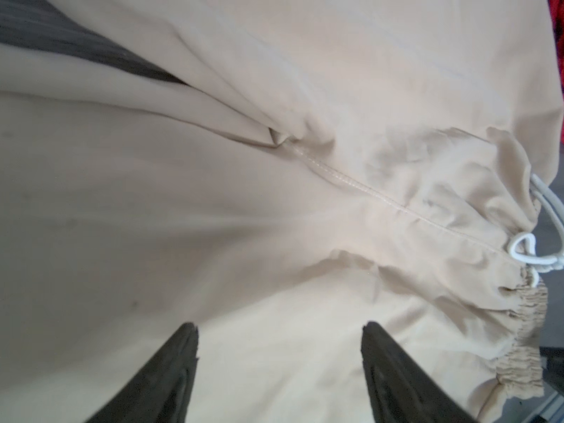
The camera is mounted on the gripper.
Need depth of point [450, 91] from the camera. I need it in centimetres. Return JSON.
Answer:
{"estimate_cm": 20.8}
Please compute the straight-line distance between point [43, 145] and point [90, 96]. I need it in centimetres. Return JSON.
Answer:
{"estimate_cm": 2.5}
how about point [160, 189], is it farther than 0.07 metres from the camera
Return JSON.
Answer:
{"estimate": true}
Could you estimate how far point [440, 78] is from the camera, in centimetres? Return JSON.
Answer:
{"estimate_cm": 20.0}
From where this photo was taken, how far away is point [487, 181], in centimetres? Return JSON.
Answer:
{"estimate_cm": 23.4}
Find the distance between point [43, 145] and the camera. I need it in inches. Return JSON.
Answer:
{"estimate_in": 3.5}
